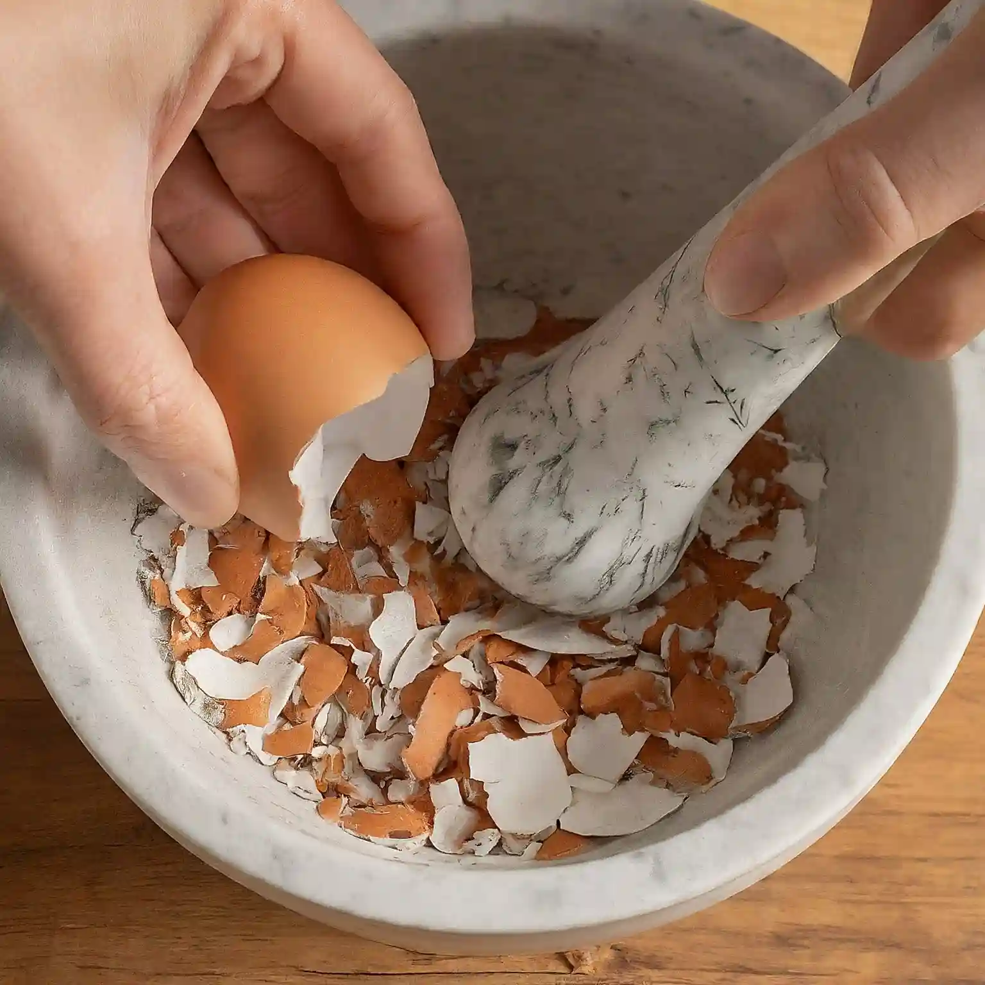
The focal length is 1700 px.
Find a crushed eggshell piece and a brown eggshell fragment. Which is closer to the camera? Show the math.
Crushed eggshell piece: pixel (619, 808), depth ≈ 28.9 cm
Brown eggshell fragment: pixel (292, 363), depth ≈ 26.0 cm
Compare the depths: 26.0 < 28.9
Closer: brown eggshell fragment
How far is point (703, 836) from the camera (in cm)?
25.0
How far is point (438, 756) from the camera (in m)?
0.296
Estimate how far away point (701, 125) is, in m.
0.300
